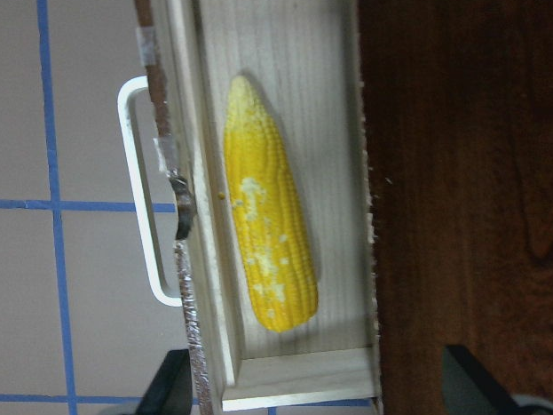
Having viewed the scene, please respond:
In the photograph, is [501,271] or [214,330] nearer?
[501,271]

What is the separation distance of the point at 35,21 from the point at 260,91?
27.8 cm

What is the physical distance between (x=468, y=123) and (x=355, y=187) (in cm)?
10.4

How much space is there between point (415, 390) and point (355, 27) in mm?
220

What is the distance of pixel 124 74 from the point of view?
422 mm

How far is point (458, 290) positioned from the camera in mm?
244

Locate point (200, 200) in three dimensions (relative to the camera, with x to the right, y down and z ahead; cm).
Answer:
(-5.1, -0.5, 27.4)

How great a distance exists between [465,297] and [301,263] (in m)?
0.108

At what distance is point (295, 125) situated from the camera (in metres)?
0.300

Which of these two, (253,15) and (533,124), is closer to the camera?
(533,124)

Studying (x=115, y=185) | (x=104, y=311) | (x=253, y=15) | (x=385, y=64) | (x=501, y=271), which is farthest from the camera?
(x=104, y=311)

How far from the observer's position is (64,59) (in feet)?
1.373

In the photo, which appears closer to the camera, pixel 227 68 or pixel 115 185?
pixel 227 68

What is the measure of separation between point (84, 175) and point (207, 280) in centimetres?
23.4

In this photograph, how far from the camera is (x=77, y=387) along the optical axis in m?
0.493

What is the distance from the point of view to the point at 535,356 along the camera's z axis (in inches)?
10.01

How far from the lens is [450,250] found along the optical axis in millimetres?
239

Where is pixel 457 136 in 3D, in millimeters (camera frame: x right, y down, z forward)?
(100, -39, 225)

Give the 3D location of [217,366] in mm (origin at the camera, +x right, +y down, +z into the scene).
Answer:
(-44, 118, 305)

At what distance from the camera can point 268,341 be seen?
0.343 meters

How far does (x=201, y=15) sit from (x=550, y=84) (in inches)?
8.60

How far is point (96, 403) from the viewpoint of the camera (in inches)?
19.57

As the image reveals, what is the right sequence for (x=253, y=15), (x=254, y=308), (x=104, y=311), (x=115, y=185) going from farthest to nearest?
(x=104, y=311)
(x=115, y=185)
(x=254, y=308)
(x=253, y=15)
